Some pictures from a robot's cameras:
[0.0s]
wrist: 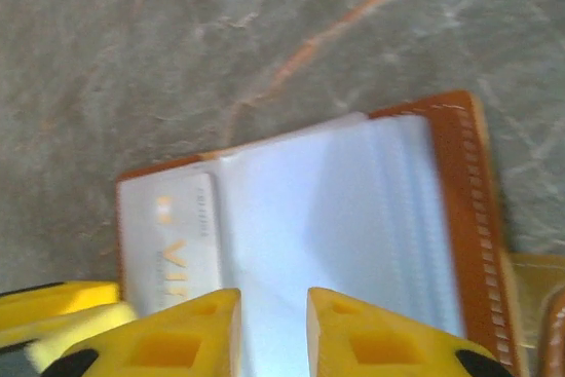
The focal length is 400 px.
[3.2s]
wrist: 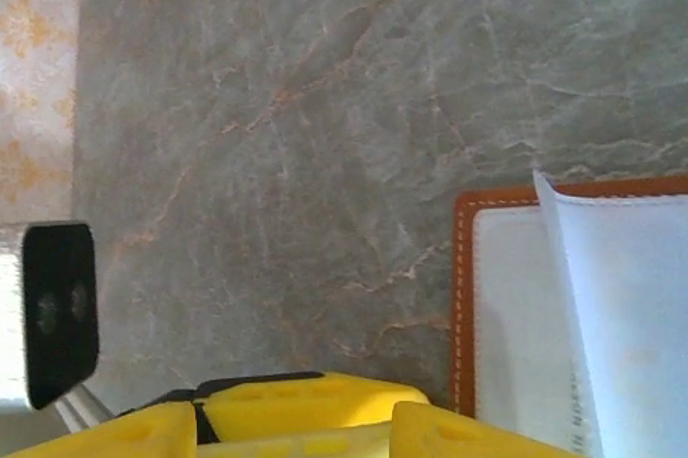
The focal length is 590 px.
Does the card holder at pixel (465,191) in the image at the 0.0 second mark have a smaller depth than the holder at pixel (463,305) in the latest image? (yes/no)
yes
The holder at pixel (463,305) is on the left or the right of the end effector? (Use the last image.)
right
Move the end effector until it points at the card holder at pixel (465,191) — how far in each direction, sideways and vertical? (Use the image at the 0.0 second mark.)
right: 0.05 meters and up: 0.02 meters
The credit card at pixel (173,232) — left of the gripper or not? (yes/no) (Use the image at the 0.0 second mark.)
yes
